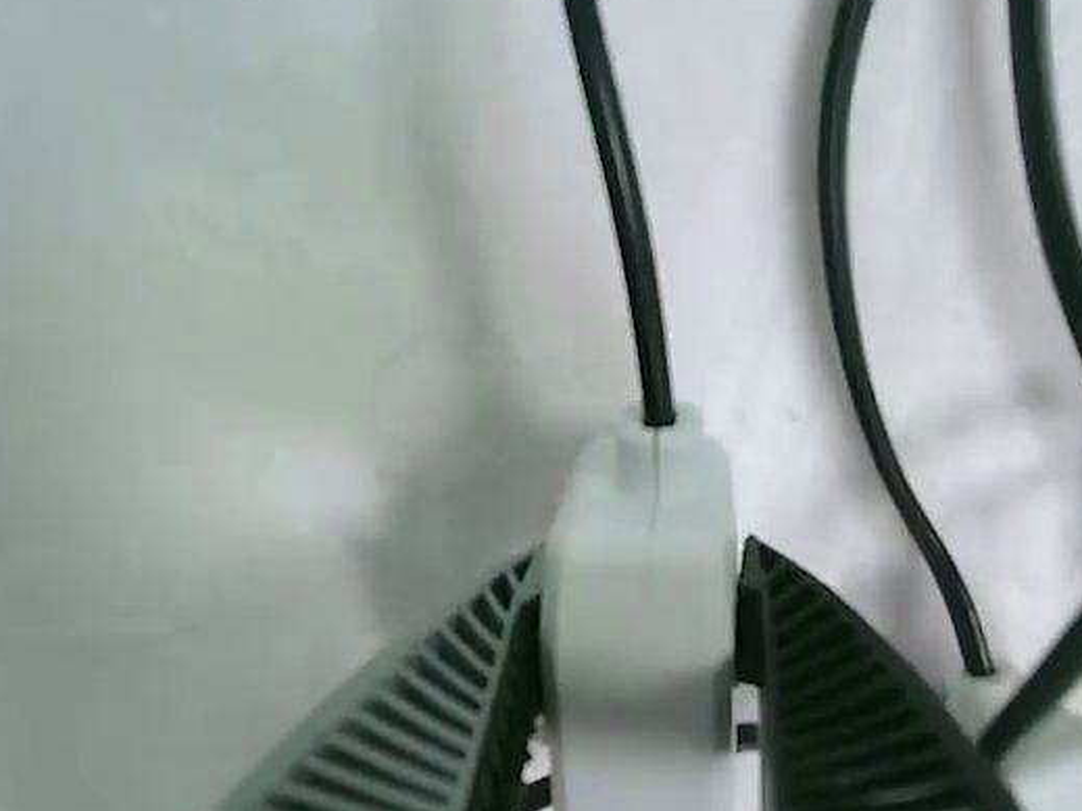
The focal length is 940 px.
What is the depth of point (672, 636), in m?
0.108
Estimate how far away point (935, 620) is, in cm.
14.8
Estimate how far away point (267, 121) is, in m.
0.120
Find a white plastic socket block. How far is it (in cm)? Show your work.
Location: (649, 757)
Endpoints: (543, 649), (732, 649)
Apparent span = 732 - 543 = 189 px
Physical span ≈ 2.2 cm
Depth = focal length * physical span / apparent span = 940 * 2.2 / 189 = 10.9 cm
